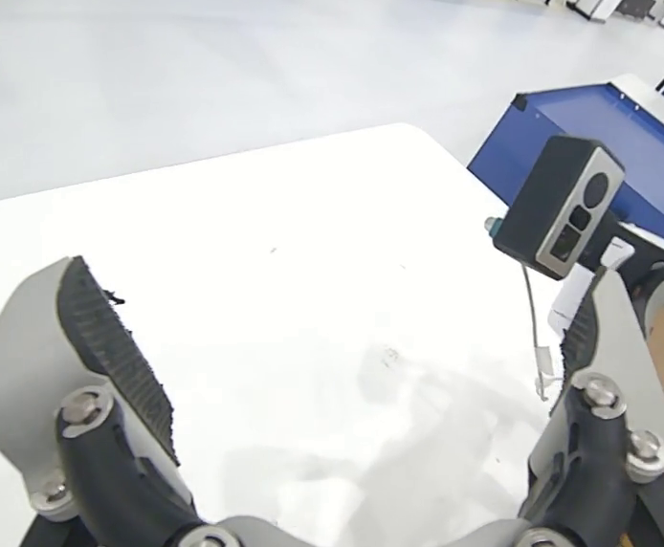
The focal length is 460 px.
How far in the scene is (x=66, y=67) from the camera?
1644 millimetres

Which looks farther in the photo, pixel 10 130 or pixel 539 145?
pixel 10 130

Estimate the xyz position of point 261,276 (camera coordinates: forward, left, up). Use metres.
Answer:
(0.467, 0.070, -0.003)

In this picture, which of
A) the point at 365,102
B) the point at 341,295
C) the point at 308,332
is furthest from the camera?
the point at 365,102

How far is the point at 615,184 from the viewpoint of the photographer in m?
0.208

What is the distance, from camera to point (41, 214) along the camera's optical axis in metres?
0.422

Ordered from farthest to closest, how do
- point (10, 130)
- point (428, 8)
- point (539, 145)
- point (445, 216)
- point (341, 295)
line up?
point (428, 8) > point (10, 130) > point (539, 145) > point (445, 216) > point (341, 295)

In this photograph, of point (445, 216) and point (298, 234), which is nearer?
point (298, 234)

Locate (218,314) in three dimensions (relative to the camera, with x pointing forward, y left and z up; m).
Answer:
(0.423, 0.102, -0.036)

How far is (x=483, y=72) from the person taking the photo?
331.1 centimetres

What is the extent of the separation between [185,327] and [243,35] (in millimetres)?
2278

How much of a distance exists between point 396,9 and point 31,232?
378.4 centimetres

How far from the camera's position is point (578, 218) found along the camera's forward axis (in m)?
0.207

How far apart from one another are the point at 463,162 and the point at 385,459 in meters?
2.154

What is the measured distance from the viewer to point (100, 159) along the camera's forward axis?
1428mm

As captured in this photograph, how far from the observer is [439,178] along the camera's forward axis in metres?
0.723

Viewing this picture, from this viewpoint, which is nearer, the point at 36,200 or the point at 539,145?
the point at 36,200

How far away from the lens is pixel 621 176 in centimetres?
20.7

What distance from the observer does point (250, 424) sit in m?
0.368

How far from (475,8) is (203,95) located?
3.828 meters

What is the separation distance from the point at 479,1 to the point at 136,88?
173.26 inches

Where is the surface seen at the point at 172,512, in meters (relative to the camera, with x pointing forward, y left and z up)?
(0.072, 0.024, -0.037)

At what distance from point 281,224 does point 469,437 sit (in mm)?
299
